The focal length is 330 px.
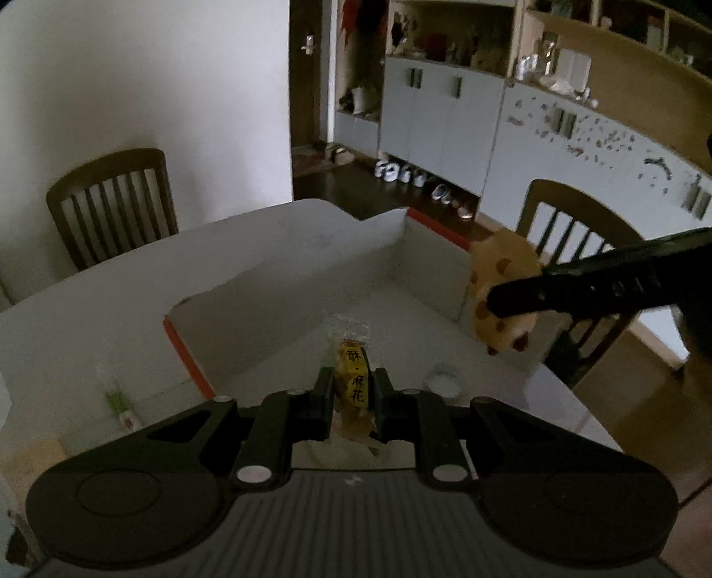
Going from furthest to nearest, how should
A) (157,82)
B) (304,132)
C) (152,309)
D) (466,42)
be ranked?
(304,132) → (466,42) → (157,82) → (152,309)

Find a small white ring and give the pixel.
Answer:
(441, 382)

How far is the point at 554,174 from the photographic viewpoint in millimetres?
1469

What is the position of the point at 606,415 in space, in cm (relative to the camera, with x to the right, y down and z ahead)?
(108.2, 53.6, 106.3)

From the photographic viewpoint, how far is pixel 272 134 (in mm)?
1146

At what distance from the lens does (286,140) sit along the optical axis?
3.931 ft

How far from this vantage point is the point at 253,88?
0.98m

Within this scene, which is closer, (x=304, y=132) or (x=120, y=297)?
(x=120, y=297)

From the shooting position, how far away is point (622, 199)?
1.20 meters

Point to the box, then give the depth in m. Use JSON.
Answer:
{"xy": [284, 285], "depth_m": 0.295}

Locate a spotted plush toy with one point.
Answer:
[512, 254]

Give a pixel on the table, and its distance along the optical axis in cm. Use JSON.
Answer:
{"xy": [88, 320], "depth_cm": 33.7}

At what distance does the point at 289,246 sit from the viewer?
1.554 ft

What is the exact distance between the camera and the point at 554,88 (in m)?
1.29

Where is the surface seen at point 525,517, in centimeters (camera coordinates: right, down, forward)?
(2.9, 3.9, 4.2)

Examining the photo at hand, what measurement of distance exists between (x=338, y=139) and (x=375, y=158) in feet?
1.68

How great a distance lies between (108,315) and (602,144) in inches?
73.91

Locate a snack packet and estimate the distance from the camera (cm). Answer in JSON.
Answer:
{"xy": [353, 382], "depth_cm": 13.5}

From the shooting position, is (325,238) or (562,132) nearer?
(325,238)

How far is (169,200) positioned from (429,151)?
1.72m

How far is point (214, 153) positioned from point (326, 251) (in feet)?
3.23

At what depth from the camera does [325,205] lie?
1.874 ft
